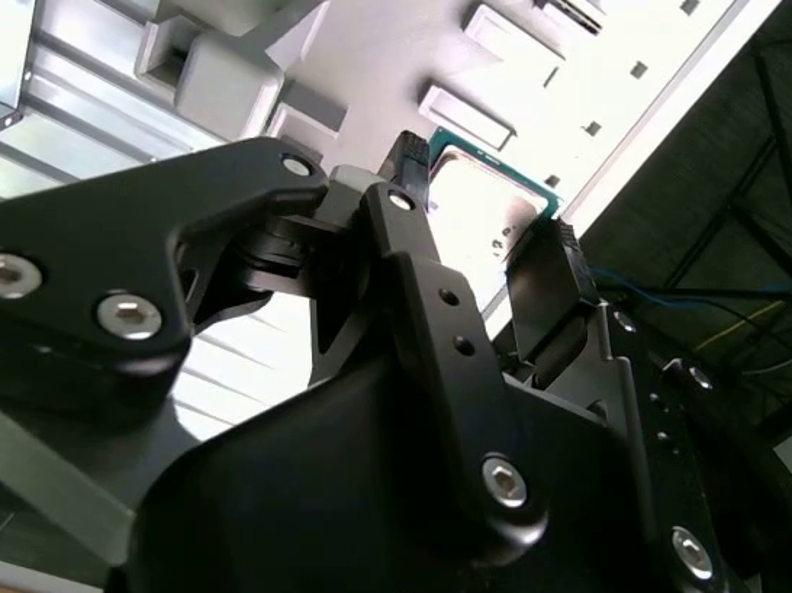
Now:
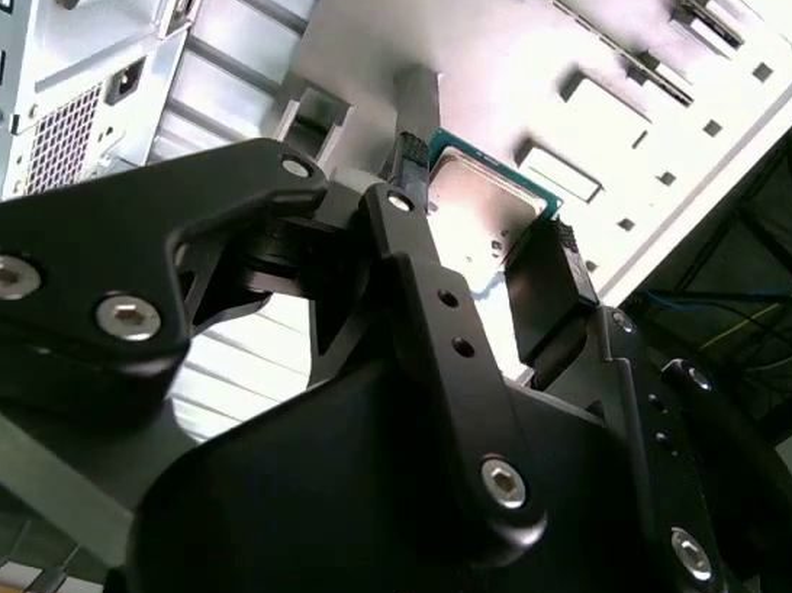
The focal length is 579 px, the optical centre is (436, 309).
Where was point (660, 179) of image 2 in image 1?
[584, 127]
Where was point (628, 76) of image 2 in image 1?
[534, 3]
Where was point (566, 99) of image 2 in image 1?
[465, 30]
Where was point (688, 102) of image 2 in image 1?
[596, 29]
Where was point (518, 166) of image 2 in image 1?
[419, 107]
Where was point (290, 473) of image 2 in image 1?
on the gripper
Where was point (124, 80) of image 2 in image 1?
out of view
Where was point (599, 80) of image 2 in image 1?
[502, 9]
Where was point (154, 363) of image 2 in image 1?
on the gripper
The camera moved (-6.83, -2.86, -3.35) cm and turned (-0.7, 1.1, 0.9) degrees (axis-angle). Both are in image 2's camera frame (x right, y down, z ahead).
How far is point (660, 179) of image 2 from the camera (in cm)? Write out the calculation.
Same point in image 1: (584, 127)
Lens distortion: small
Without the rotation = (584, 127) rotated by (0.7, -1.1, -0.9) degrees = (570, 118)
Shift in x = 570 − 660 = -90 px
Pixels from centre = 570 − 436 = 134 px
Depth = (focal length × move right − pixels from centre × move ahead) ÷ shift = (579 × (-6.83) − 134 × (-3.35)) ÷ (-90) = (-3954.57 − (-448.9)) ÷ (-90) = -3505.67 ÷ (-90) = 39.0 cm
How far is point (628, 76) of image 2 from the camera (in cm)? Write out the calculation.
Same point in image 1: (534, 3)
Lens distortion: small
Without the rotation = (534, 3) rotated by (0.7, -1.1, -0.9) degrees = (518, -7)
Shift in x = 518 − 628 = -110 px
Pixels from centre = 518 − 436 = 82 px
Depth = (focal length × move right − pixels from centre × move ahead) ÷ shift = (579 × (-6.83) − 82 × (-3.35)) ÷ (-110) = (-3954.57 − (-274.7)) ÷ (-110) = -3679.87 ÷ (-110) = 33.5 cm
